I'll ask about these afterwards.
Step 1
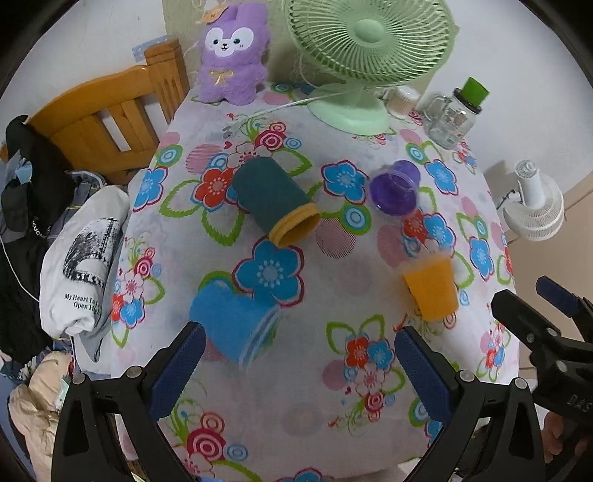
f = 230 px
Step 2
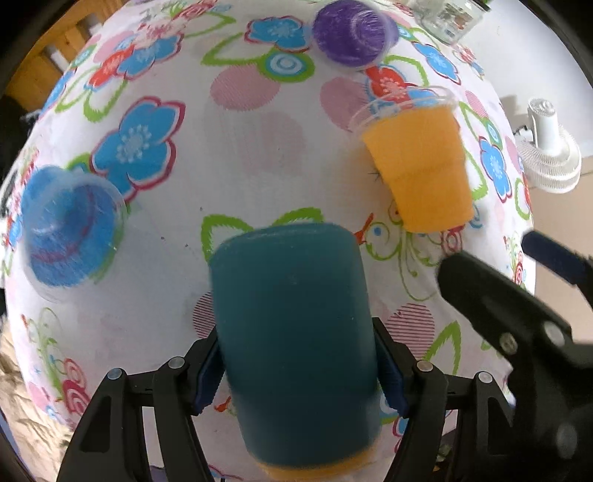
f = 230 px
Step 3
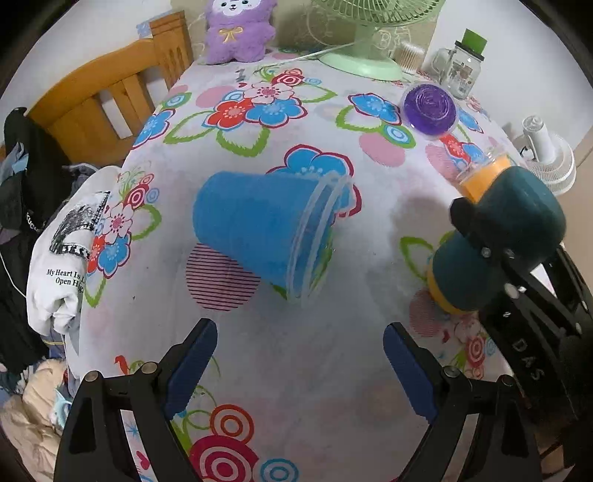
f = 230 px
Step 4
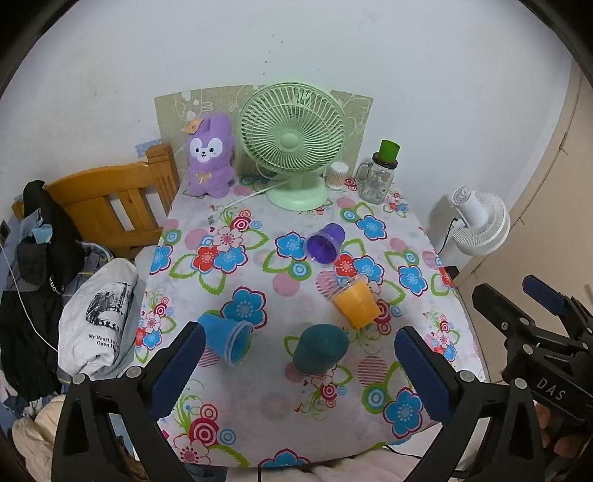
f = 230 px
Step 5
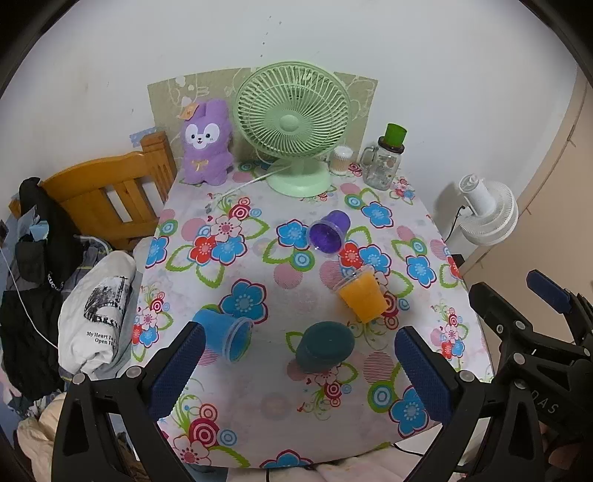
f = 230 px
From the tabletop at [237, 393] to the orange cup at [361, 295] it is 251 mm.
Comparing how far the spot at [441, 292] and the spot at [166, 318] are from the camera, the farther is the spot at [441, 292].
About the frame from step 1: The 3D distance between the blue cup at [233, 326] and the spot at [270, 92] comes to 455 mm.
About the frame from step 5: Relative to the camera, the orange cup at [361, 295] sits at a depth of 352 mm.
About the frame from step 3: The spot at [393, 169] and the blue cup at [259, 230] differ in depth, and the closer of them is the blue cup at [259, 230].
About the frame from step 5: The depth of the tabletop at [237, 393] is 297 mm.
